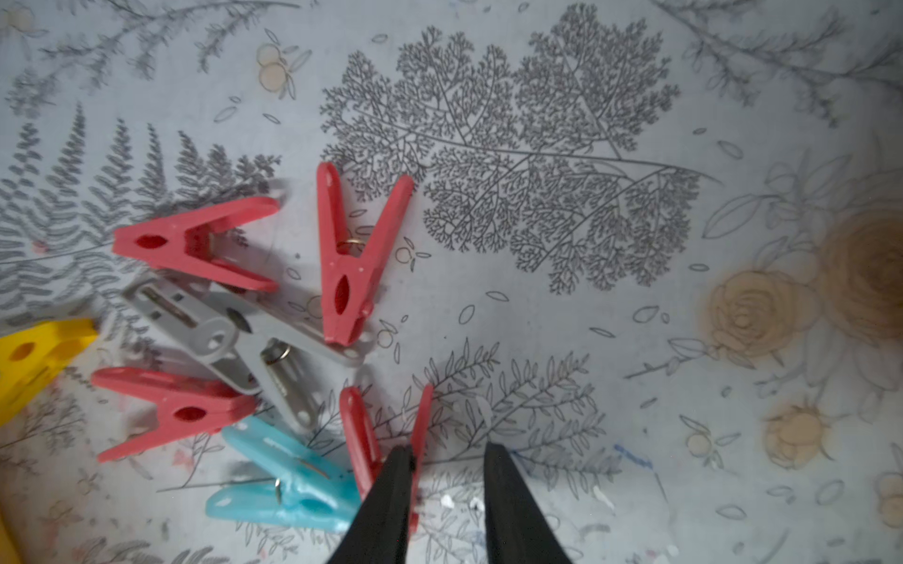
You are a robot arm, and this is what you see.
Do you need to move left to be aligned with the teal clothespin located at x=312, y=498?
yep
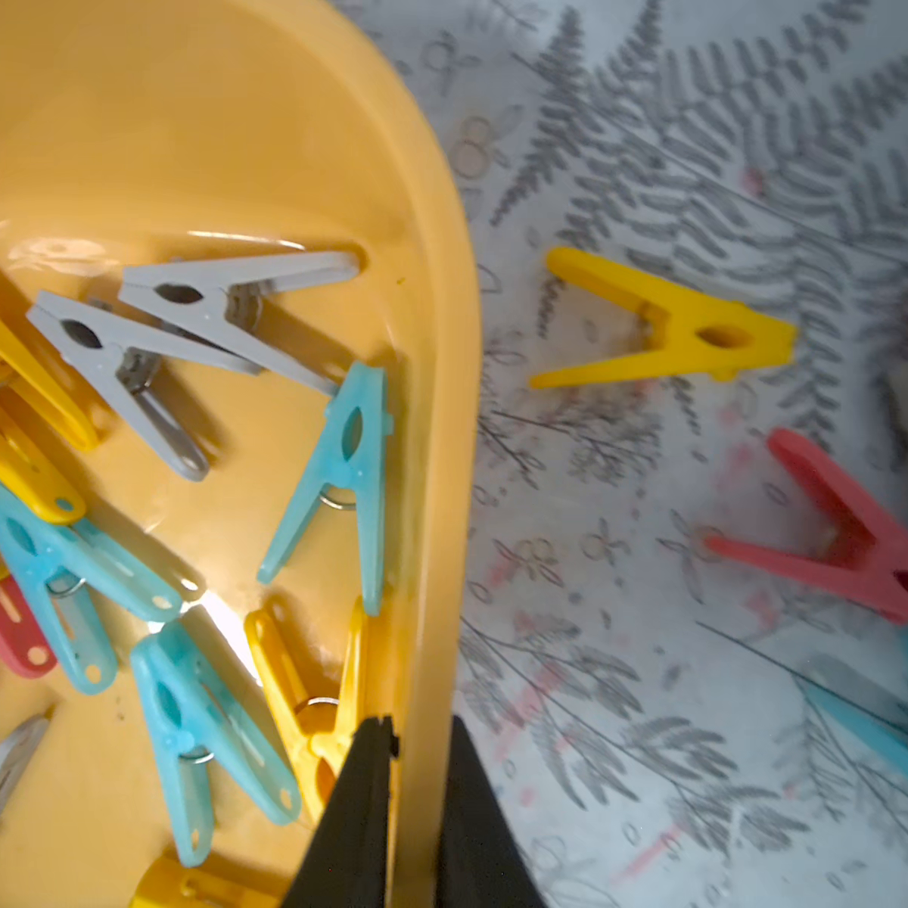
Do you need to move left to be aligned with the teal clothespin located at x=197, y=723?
yep
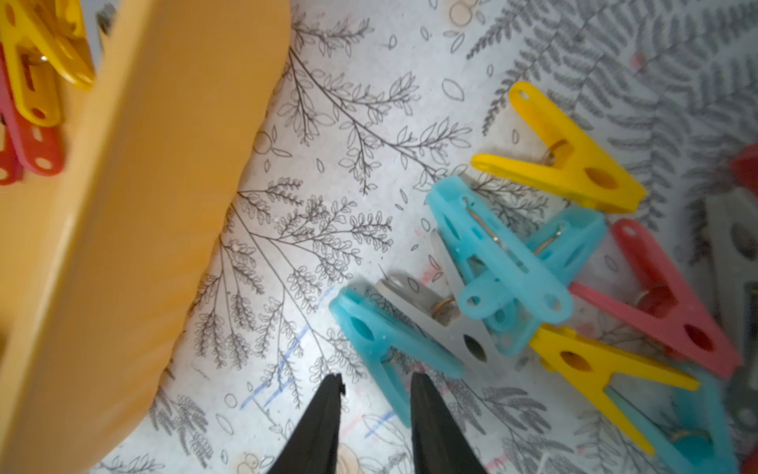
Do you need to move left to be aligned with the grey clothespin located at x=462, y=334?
nope
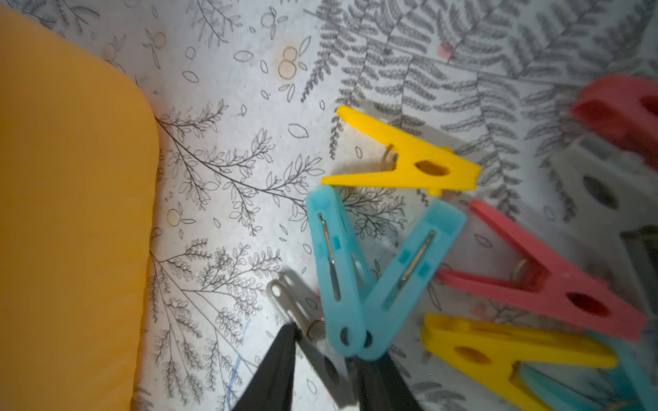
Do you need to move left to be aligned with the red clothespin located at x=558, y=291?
nope
